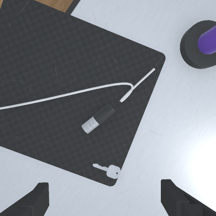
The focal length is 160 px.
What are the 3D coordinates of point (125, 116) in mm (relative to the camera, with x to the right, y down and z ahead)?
(36, 17, 337)

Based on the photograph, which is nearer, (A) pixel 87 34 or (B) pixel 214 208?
(A) pixel 87 34

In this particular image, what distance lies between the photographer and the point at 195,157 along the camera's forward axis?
34.7 centimetres

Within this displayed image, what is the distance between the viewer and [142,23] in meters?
0.330

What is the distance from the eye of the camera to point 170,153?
13.60 inches

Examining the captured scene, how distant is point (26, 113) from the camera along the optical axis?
33.1 centimetres

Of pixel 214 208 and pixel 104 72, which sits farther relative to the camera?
pixel 214 208

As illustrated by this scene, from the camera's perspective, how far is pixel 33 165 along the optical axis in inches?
13.37

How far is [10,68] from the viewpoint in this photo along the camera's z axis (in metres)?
0.326

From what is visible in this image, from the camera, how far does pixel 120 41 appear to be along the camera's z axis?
12.92 inches

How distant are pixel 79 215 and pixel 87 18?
0.411 metres

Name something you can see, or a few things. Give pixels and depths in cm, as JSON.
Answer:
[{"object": "battery", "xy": [98, 119], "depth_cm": 31.4}, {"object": "key", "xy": [110, 170], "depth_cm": 33.9}]

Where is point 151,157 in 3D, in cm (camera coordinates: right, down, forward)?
(9.3, 10.5, 34.5)

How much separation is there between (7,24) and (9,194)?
34.9cm

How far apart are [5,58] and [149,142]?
33.9 cm

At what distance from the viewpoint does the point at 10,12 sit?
0.320 meters

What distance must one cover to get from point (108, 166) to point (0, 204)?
0.791 ft
